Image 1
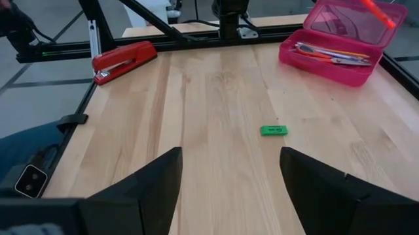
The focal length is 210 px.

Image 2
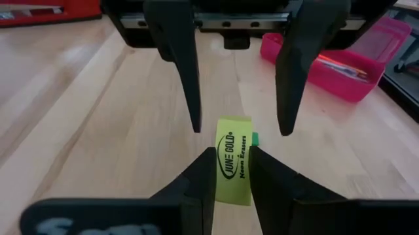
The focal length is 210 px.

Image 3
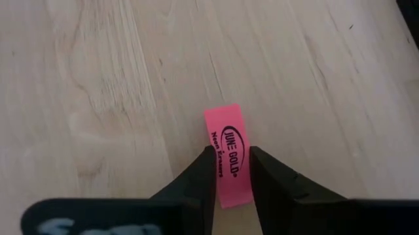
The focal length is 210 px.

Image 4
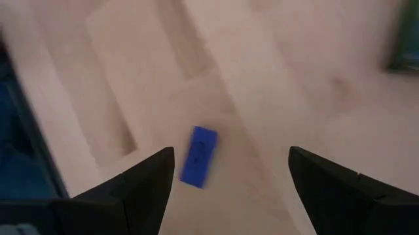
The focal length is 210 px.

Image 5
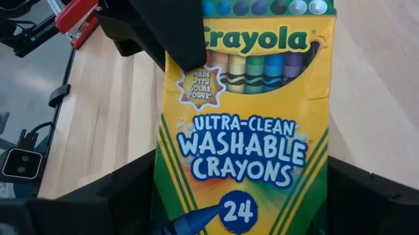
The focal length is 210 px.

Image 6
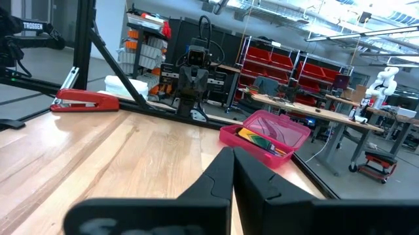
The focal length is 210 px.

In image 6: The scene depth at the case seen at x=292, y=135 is 75 cm.
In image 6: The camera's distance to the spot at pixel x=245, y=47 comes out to 428 cm.
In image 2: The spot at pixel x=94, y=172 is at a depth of 19 cm.
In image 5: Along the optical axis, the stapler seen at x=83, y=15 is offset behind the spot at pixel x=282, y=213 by 39 cm.
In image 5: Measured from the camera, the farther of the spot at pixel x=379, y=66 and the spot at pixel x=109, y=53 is the spot at pixel x=109, y=53.
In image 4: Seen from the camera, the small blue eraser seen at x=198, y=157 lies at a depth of 17 cm.
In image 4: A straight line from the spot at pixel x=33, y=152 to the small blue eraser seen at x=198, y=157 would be 18 cm long.
